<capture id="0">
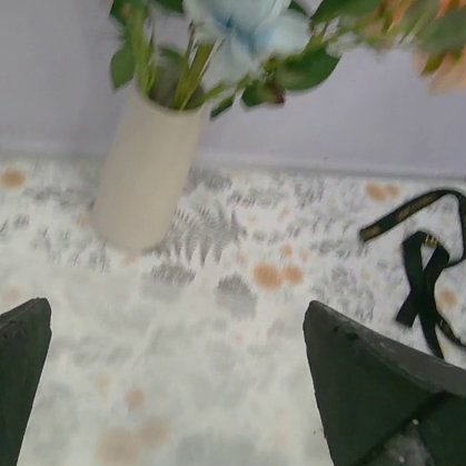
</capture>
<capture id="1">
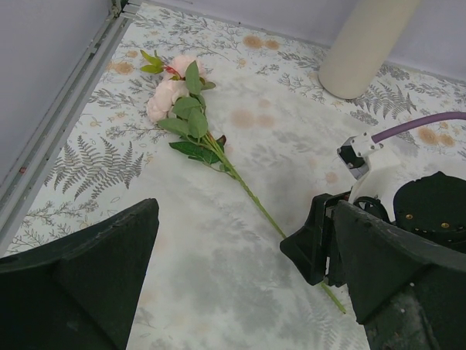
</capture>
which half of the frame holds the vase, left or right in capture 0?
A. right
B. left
B
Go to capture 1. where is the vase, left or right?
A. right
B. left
A
